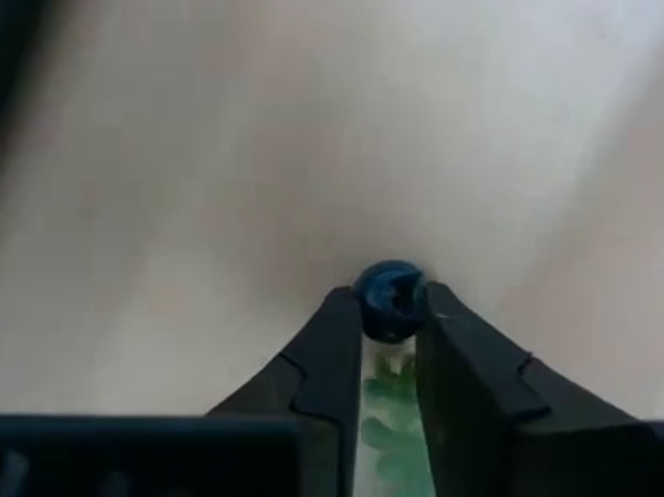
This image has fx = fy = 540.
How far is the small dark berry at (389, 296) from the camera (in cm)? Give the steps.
True size ≈ 1.7 cm
Endpoints: (387, 261), (392, 342)
Size in pixels = √((392 − 387)² + (342 − 261)²) = 81 px
Depth = focal length × true size / size in pixels = 540 × 1.7 / 81 = 11.3 cm
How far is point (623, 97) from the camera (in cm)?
11.2
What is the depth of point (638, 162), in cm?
11.5
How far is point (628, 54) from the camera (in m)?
0.110
